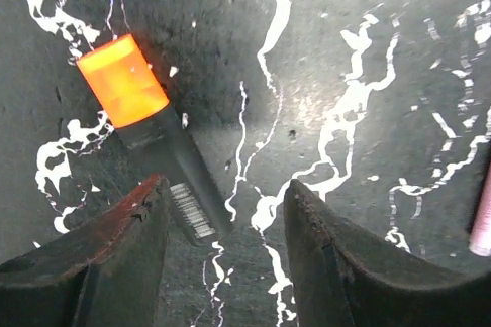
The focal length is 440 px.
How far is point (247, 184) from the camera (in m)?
0.216
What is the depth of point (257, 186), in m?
0.217
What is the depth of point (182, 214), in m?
0.205
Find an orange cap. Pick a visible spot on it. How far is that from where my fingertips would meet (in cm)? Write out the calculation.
Where the fingertips would meet: pixel (224, 185), depth ≈ 14.9 cm
Orange cap: pixel (115, 71), depth ≈ 17.6 cm
Ahead = object depth − fingertip depth = 17.6 − 14.9 = 2.7 cm
Right of the fingertips ≈ -4.4 cm
Down from the fingertips ≈ -4.3 cm
Distance = √(ahead² + right² + down²) = √(2.7² + (-4.4)² + (-4.3)²) = 6.7 cm
